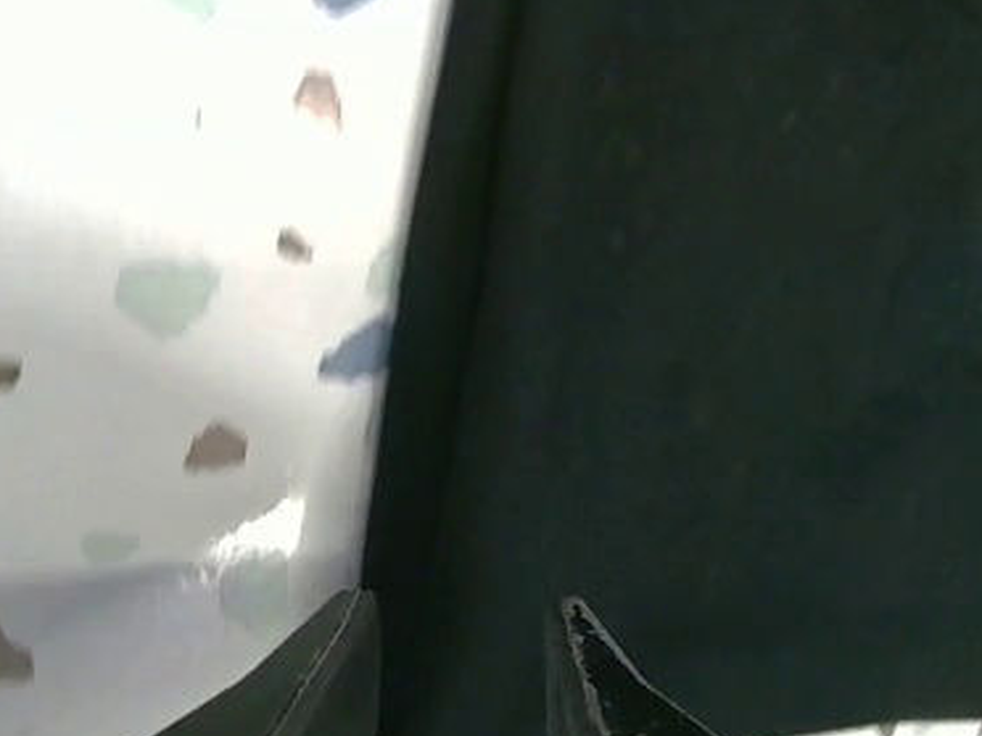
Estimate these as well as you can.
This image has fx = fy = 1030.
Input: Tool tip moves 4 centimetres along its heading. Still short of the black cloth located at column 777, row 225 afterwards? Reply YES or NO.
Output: YES.
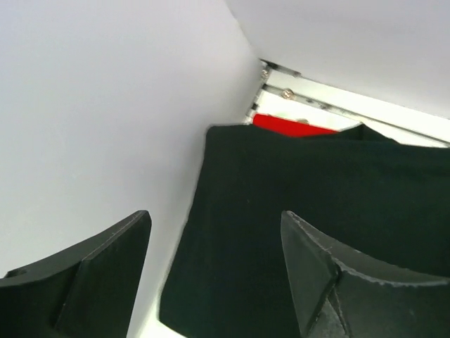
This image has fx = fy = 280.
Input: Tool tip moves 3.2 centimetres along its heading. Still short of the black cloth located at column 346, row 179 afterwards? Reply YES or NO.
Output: YES.
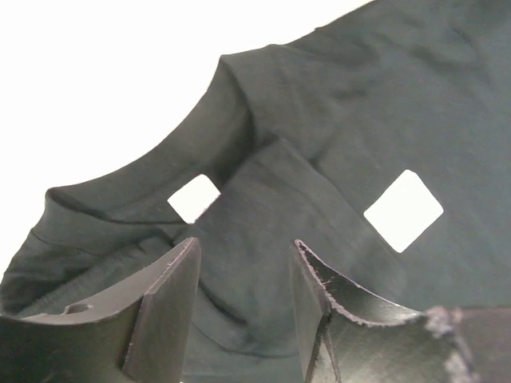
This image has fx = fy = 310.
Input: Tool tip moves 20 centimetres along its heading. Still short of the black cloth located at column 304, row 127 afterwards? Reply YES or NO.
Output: NO.
